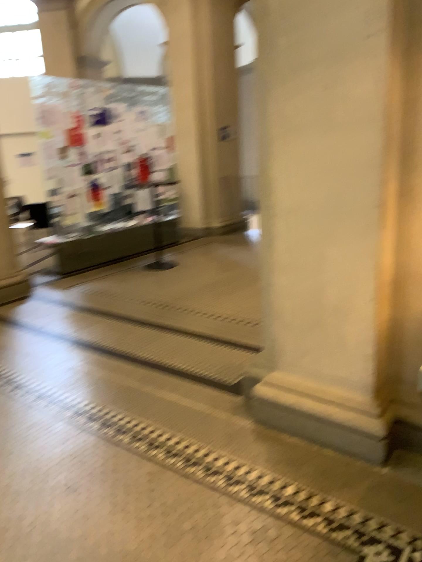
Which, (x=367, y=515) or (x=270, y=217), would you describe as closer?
(x=367, y=515)

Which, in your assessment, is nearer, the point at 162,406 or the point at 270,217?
the point at 270,217

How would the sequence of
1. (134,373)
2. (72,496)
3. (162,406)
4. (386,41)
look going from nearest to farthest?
(386,41), (72,496), (162,406), (134,373)

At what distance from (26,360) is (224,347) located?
1521 mm

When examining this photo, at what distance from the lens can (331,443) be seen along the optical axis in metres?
2.34

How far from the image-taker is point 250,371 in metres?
3.07

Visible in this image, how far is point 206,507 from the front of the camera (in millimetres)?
2029

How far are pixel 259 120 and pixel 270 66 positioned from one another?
0.24m

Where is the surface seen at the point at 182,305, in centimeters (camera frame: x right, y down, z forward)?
(-30, 26, 472)

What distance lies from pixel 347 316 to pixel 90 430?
5.07ft

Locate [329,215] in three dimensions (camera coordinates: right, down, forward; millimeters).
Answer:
(536, -293, 2141)

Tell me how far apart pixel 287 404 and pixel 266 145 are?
131 centimetres

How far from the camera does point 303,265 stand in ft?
7.50

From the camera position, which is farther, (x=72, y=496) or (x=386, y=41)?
(x=72, y=496)

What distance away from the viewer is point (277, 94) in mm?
2141

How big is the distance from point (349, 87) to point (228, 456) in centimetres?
180

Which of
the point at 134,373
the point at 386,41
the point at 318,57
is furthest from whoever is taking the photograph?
the point at 134,373

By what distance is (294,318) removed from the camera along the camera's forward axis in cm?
238

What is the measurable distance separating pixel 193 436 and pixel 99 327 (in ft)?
6.52

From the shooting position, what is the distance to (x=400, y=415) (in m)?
2.31

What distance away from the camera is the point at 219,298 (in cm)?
486

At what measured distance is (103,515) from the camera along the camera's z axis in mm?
2012

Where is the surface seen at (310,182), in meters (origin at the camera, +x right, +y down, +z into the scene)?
(0.45, -0.45, 2.16)
